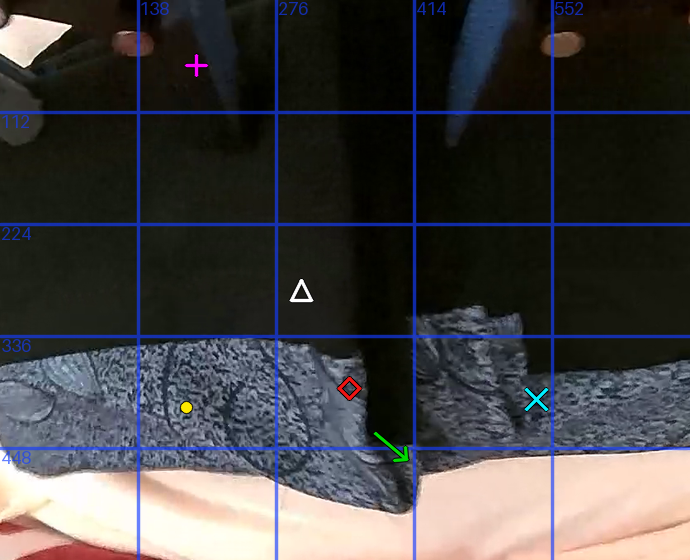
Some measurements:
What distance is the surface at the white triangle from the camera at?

~0.128 m

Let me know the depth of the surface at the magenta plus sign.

~0.086 m

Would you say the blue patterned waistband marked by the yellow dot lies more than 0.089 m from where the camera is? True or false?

True

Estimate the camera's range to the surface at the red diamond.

~0.128 m

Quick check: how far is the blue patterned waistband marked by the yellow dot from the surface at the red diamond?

~0.061 m

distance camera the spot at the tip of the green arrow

~0.136 m

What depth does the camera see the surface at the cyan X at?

~0.139 m

